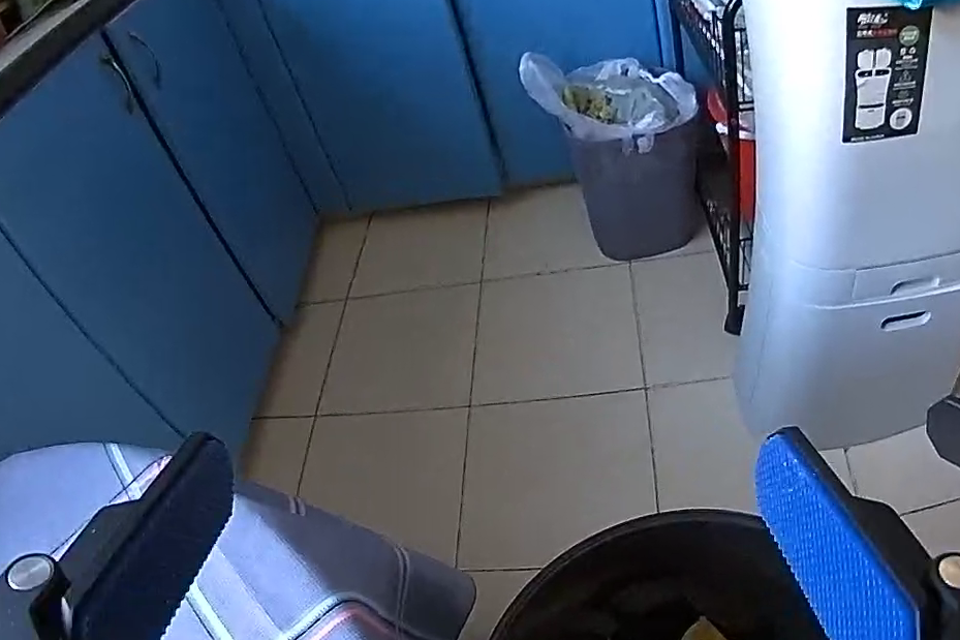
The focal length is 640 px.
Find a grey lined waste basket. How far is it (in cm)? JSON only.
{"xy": [636, 182], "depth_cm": 109.6}
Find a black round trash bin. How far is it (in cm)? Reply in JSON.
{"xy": [636, 584], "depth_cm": 38.1}
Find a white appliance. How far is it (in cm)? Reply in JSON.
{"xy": [899, 126], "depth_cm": 48.0}
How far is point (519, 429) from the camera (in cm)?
102.4
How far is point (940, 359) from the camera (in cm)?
71.3
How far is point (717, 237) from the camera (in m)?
1.058
